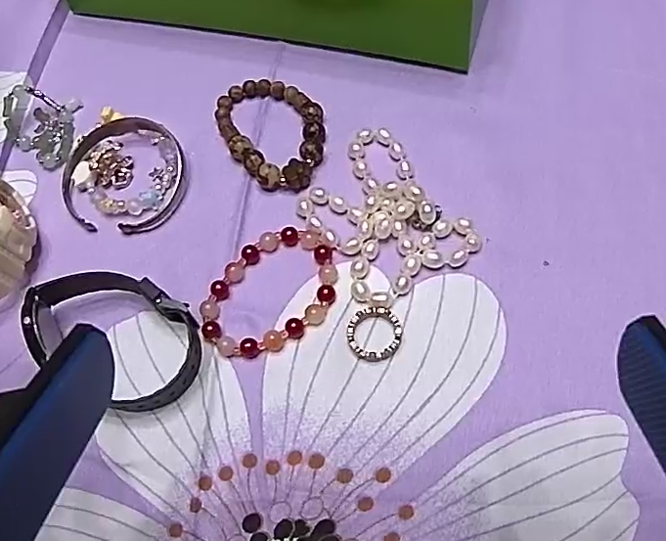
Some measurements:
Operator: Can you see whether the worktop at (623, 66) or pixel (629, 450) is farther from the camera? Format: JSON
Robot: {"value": "worktop at (623, 66)"}
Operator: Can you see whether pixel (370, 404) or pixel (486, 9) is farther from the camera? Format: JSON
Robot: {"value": "pixel (486, 9)"}
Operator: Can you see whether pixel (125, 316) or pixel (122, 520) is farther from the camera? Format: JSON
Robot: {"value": "pixel (125, 316)"}
